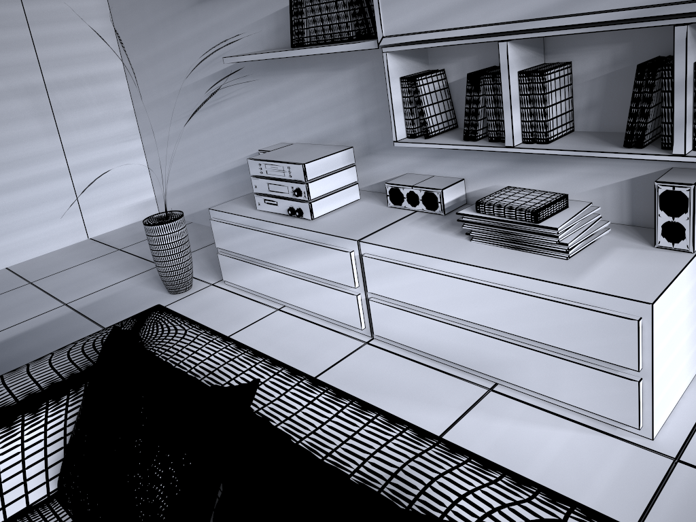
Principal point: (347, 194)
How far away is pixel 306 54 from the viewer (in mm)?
2732

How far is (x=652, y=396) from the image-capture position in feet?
5.68

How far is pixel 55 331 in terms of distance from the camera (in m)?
3.09

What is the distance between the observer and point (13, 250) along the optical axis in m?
4.23

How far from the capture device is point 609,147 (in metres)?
1.94

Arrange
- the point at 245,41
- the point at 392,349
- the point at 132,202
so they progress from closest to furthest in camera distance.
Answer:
the point at 392,349 → the point at 245,41 → the point at 132,202

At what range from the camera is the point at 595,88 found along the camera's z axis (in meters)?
2.13

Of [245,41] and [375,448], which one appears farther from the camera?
[245,41]

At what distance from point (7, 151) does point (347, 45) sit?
2874 millimetres

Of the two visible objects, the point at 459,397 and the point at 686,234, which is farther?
the point at 459,397

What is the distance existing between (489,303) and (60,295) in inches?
106

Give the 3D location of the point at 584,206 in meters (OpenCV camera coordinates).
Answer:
(0.85, 0.05, 2.14)

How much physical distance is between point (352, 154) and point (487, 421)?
1401mm

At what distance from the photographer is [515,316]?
6.45 ft

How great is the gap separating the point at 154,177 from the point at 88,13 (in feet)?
4.35

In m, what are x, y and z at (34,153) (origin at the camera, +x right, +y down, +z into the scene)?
(-2.24, -0.29, 4.27)

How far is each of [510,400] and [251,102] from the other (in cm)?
232

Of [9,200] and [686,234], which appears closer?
[686,234]

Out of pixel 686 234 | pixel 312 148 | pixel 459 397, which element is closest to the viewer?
pixel 686 234

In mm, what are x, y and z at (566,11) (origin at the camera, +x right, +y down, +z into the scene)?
(668, -558, 1831)

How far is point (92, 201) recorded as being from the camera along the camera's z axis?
15.1ft

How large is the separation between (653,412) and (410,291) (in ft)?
2.90

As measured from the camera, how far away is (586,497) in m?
1.61
